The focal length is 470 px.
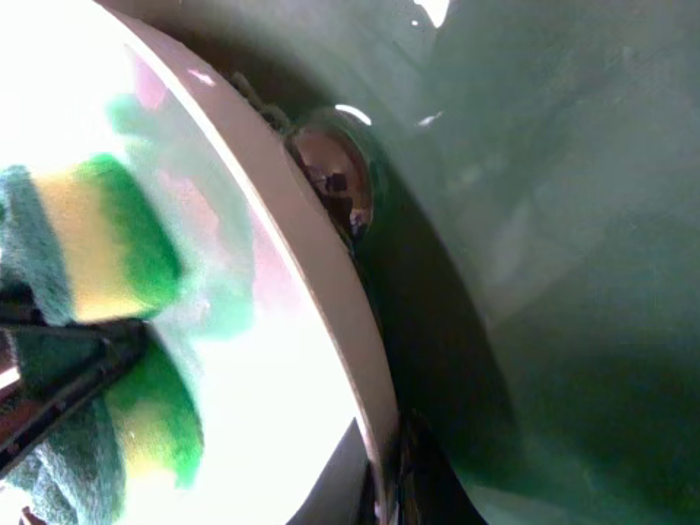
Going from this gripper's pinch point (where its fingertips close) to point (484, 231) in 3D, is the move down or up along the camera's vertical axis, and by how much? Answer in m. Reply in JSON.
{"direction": "up", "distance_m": 0.039}

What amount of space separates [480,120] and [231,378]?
0.329ft

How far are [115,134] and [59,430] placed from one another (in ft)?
0.287

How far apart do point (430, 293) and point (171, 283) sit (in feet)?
0.263

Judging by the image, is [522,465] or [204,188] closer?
[522,465]

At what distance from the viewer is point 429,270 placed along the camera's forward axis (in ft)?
0.271

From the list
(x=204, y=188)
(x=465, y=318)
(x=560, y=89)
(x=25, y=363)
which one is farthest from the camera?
(x=25, y=363)

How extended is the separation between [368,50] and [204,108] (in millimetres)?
29

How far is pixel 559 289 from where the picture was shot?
0.224 feet

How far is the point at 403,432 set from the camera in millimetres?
83

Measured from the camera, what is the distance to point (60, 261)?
12.3 cm

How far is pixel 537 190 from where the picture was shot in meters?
0.066

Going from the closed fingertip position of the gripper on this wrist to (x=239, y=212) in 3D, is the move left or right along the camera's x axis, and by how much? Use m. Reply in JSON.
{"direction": "left", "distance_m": 0.031}

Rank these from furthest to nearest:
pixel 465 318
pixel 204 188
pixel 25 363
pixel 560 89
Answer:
pixel 25 363 → pixel 204 188 → pixel 465 318 → pixel 560 89

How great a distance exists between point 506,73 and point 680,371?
0.154 ft

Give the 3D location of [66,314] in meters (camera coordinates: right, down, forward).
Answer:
(-0.074, 0.014, 0.130)

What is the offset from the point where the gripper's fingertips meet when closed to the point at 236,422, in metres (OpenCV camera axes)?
(-0.040, 0.012, 0.047)

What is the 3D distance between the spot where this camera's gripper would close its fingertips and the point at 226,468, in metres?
0.079

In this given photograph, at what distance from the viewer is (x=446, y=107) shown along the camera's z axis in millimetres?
71

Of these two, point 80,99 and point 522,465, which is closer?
point 522,465

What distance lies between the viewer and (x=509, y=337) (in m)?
0.076

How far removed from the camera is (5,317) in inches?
5.06

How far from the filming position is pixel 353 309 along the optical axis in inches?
3.25

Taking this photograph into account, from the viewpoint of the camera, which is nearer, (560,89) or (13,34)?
(560,89)

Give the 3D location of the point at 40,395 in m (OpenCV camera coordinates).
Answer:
(-0.085, 0.037, 0.136)

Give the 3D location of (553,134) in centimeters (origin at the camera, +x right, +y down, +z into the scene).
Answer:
(2.8, -1.7, 6.2)

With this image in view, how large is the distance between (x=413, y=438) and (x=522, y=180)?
45mm
